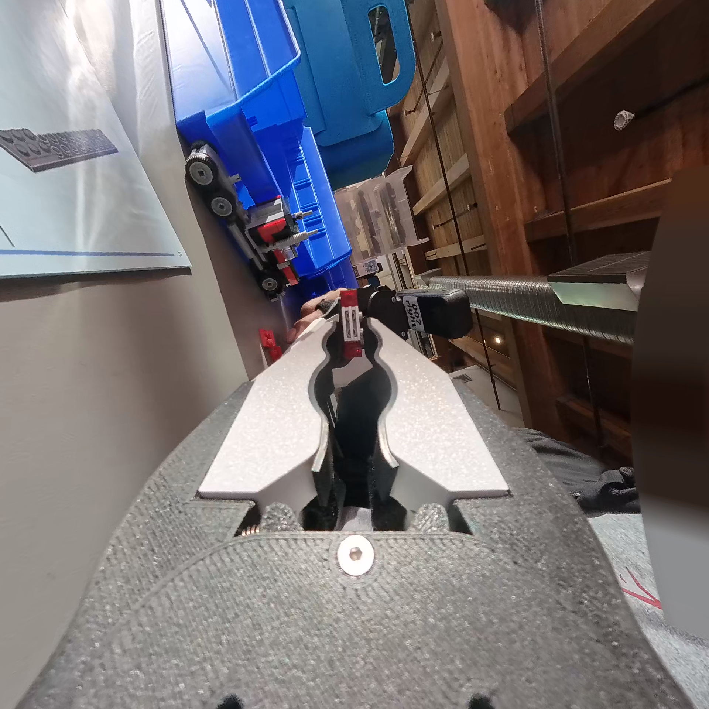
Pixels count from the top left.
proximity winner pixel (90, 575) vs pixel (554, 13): Pixel (90, 575)
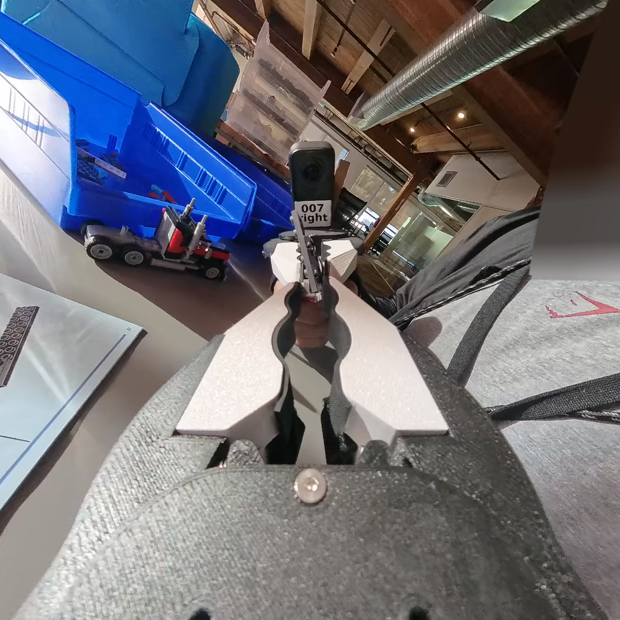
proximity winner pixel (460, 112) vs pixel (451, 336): Pixel (451, 336)
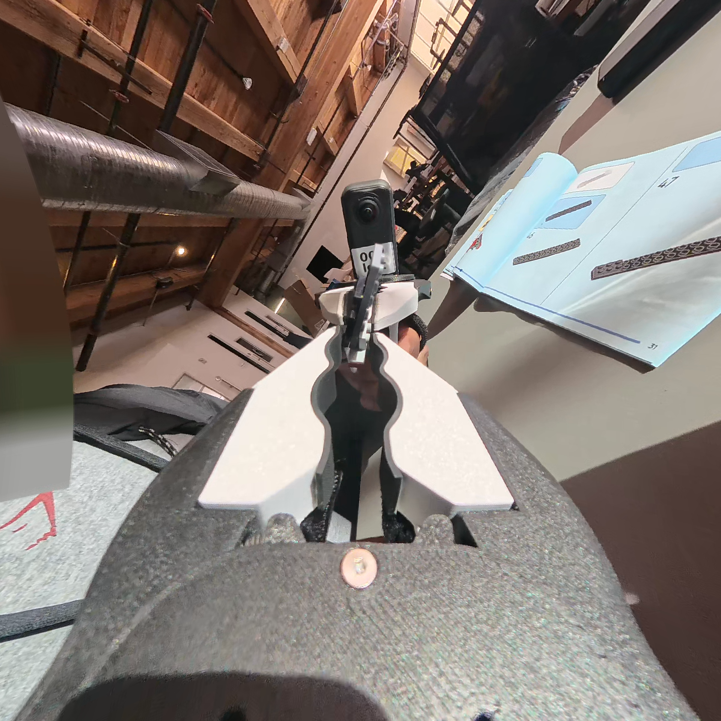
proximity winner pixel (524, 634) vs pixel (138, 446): Pixel (524, 634)
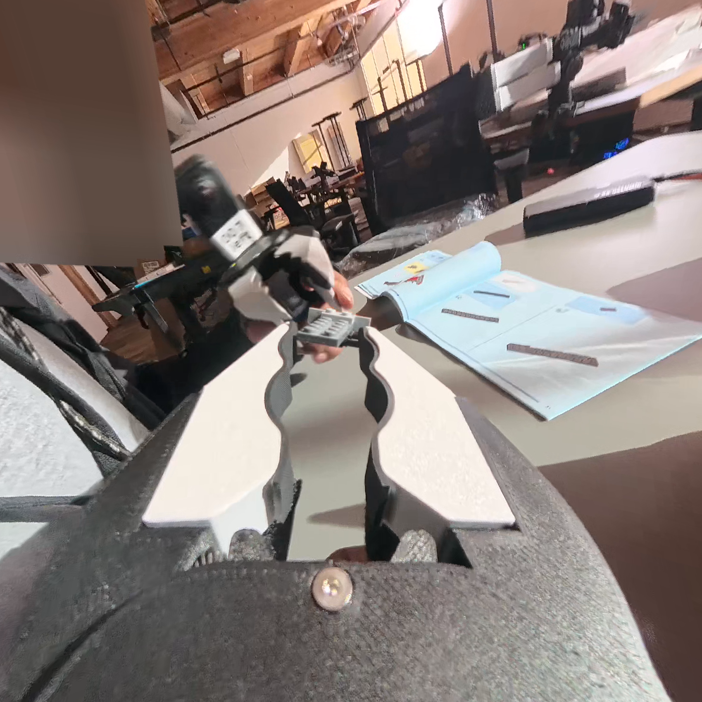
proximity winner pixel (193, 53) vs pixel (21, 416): Pixel (21, 416)
